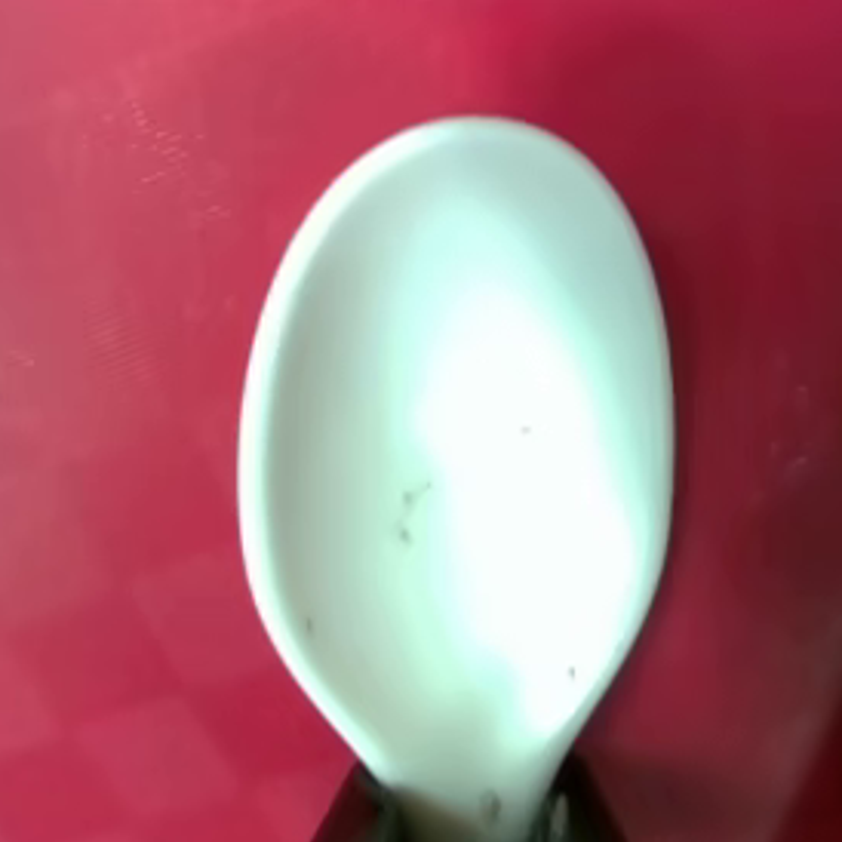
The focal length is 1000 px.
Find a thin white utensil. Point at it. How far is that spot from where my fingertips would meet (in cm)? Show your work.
Where the fingertips would meet: pixel (468, 811), depth ≈ 9.5 cm
Thin white utensil: pixel (459, 394), depth ≈ 7.9 cm
Forward = object depth - fingertip depth = 7.9 - 9.5 = -1.6 cm
Right of the fingertips ≈ -0.1 cm
Down from the fingertips ≈ -3.9 cm
Total distance = sqrt(forward^2 + right^2 + down^2) = sqrt((-1.6)^2 + (-0.1)^2 + (-3.9)^2) = 4.2 cm
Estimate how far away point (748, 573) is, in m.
0.091
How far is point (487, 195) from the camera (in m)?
0.073
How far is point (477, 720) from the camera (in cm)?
8.7
